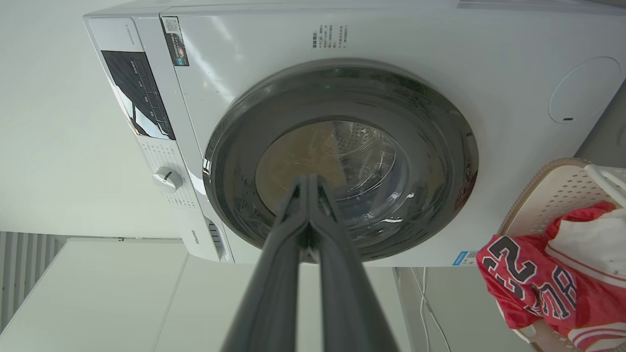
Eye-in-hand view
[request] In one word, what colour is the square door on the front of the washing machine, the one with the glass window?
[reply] Round
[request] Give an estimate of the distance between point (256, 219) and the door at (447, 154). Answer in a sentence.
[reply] The distance is about 0.384 m.
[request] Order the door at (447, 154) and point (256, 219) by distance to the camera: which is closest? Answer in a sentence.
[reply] That's the door at (447, 154).
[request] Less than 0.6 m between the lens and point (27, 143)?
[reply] No.
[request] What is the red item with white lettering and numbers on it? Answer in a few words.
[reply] A sports jersey
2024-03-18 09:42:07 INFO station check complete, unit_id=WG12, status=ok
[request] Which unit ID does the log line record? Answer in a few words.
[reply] WG12
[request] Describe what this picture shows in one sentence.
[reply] A gripper reaches toward a white front-loading washing machine, with a basket of red and white clothing beside it.
